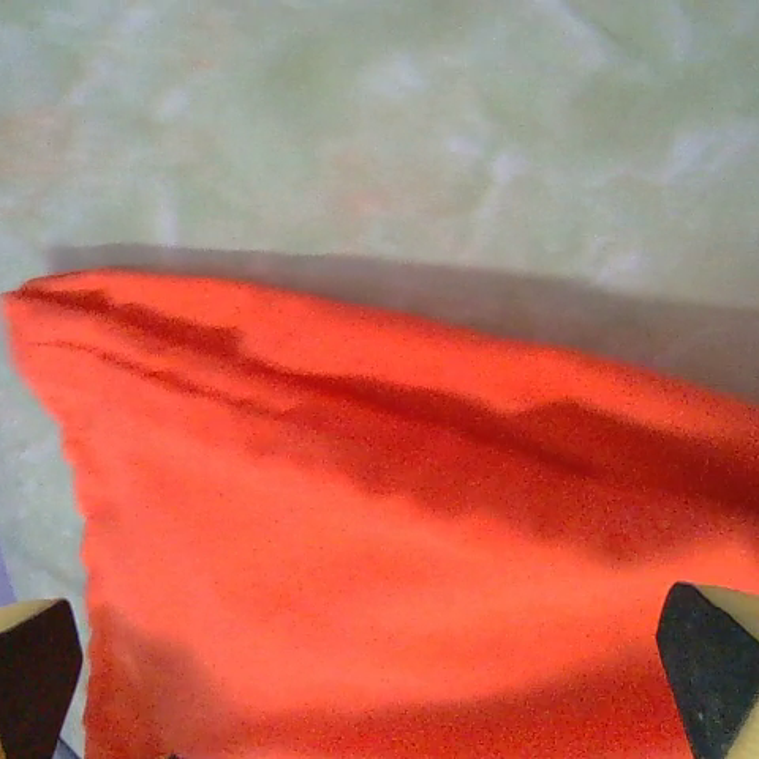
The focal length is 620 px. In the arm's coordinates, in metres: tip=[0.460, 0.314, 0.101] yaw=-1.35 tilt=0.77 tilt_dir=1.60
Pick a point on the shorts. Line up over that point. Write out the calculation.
Shorts: pixel (481, 538)
Where the gripper would land: (565, 477)
Gap right in the image ≈ -0.017 m
Gap up in the image ≈ -0.019 m
Image right, in the arm's axes = (cos(yaw), sin(yaw)) = (cos(-1.35), sin(-1.35)) = (0.219, -0.976)
Image up, in the arm's axes = (-sin(yaw), cos(yaw)) = (0.976, 0.219)
Move = gap right · image right + gap up · image up = -0.017 · (0.219, -0.976) + (-0.019) · (0.976, 0.219) = (-0.022, 0.012) m
Goal = tip + move = (0.460, 0.314) + (-0.022, 0.012) = (0.438, 0.326) m
Length of the move = √((-0.022)² + 0.012²) = 0.025 m
Lined up before the move (within 0.02 m)? 0.025 ≥ 0.02, so no
